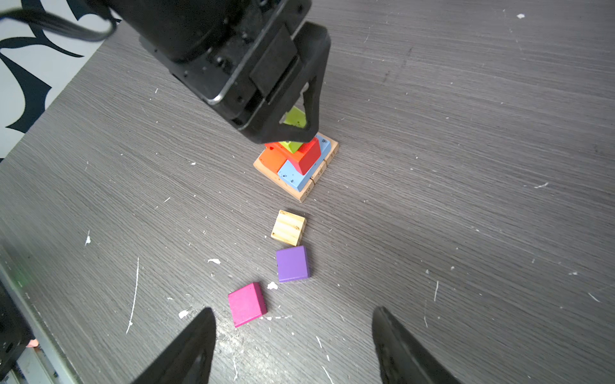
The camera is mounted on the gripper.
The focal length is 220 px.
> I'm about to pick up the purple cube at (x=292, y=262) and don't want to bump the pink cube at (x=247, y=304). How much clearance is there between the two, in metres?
about 0.024 meters
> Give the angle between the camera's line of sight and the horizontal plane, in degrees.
about 67°
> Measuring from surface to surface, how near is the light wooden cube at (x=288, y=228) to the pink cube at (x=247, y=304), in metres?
about 0.045 meters
